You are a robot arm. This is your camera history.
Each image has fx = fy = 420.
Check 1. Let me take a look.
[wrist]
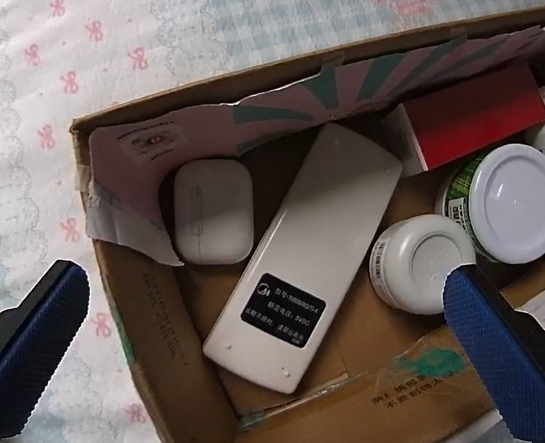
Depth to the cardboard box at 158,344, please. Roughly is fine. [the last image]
17 centimeters
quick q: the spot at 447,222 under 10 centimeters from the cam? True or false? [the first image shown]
false
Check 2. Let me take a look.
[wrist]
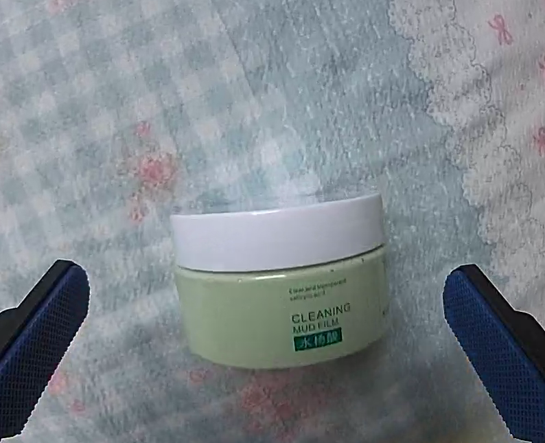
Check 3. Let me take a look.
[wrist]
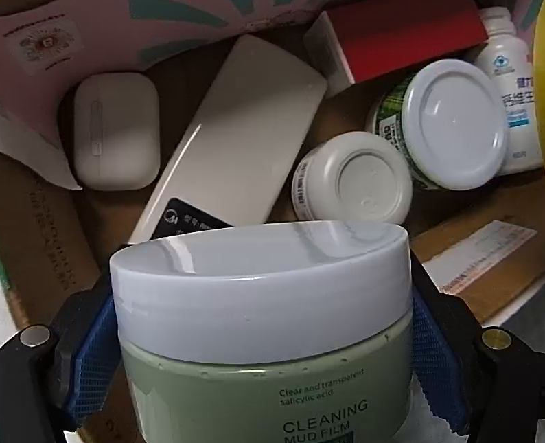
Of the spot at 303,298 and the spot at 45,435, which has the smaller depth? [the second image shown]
the spot at 303,298
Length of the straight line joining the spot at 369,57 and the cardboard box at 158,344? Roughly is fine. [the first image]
15 centimeters
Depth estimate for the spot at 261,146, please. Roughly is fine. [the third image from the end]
25 centimeters
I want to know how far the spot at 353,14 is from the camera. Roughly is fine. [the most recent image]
19 centimeters
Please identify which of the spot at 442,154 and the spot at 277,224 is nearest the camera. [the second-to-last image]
the spot at 277,224
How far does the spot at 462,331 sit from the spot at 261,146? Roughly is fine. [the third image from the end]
17 centimeters
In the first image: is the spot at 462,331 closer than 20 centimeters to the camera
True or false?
true
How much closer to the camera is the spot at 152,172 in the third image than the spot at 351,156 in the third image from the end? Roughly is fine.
4 centimeters
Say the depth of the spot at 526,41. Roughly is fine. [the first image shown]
20 centimeters
